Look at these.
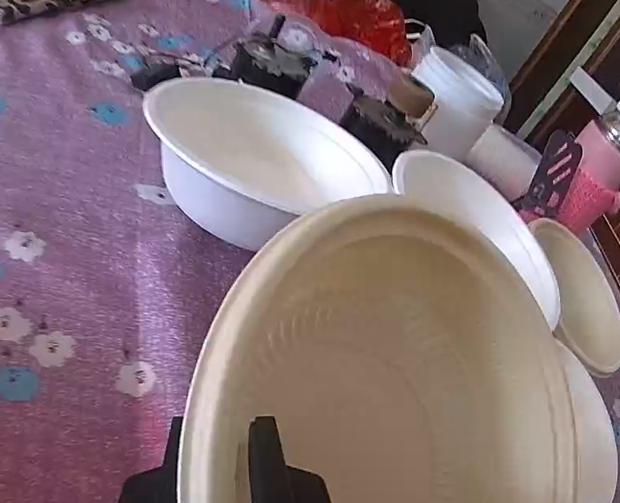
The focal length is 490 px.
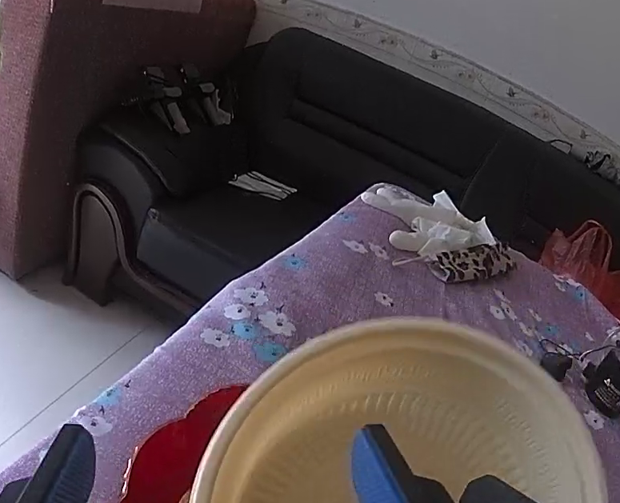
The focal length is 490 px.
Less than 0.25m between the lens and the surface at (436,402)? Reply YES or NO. YES
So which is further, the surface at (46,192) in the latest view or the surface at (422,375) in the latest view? The surface at (46,192) in the latest view
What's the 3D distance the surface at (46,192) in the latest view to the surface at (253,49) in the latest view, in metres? 0.863m
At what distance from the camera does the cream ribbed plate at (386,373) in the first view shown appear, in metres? 0.150m
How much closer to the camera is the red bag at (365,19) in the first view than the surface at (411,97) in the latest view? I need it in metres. 0.415m
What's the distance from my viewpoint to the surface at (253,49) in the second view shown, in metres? 1.622m
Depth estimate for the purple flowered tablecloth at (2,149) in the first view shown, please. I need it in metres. 0.249m
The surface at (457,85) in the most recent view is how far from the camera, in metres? 1.648m
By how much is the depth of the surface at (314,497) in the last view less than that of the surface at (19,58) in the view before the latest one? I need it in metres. 0.157m
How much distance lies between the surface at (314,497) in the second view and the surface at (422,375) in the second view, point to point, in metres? 0.060m
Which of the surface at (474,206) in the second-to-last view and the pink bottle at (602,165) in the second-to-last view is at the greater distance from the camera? The pink bottle at (602,165) in the second-to-last view
